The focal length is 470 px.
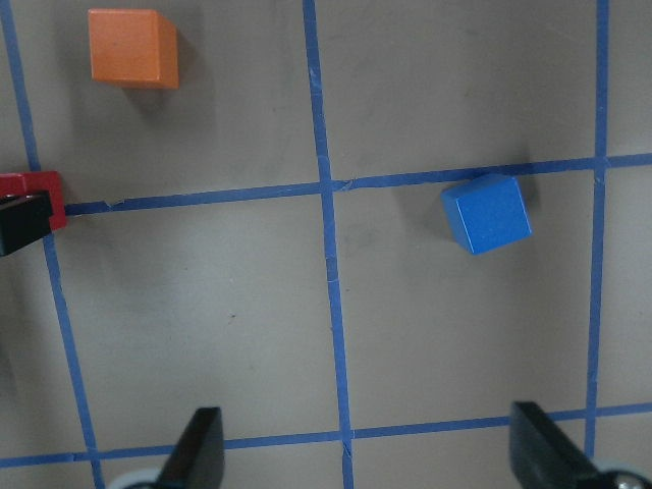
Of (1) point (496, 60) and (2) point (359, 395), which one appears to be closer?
(1) point (496, 60)

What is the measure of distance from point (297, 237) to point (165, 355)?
0.17 m

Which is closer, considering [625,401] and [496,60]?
[496,60]

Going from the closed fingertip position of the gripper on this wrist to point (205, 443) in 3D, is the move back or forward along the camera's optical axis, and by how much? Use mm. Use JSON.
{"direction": "back", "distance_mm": 34}

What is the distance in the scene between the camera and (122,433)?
17.70 inches

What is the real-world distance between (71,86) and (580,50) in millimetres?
420

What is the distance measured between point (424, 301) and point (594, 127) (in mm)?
207

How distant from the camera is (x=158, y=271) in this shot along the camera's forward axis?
16.48 inches

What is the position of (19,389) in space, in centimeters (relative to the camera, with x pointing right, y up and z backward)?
(-29.3, -13.9, -43.9)

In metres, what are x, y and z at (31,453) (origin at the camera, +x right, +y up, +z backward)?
(-0.291, -0.206, -0.452)

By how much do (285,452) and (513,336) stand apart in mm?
245

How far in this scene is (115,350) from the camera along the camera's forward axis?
0.43 meters

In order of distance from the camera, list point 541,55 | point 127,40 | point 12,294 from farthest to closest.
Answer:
point 12,294
point 541,55
point 127,40

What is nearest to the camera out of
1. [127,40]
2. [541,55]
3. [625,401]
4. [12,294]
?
[127,40]

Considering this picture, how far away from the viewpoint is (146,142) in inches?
15.58

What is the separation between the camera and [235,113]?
392 millimetres

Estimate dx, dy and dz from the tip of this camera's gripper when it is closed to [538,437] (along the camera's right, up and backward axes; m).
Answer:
(0.044, 0.008, 0.035)

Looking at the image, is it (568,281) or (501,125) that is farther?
(568,281)

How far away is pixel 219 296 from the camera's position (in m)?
0.42

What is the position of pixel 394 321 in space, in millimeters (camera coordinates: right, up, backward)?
(57, -73, -432)

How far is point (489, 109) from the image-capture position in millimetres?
395

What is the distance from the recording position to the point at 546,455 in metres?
0.12

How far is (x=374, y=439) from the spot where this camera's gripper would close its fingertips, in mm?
326

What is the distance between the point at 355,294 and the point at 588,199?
8.72 inches

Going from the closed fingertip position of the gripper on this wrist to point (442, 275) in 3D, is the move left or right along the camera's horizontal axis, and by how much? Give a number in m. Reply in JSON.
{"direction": "right", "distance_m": 0.089}

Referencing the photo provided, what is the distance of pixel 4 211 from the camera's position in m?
0.28

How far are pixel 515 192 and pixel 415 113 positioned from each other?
10.5cm
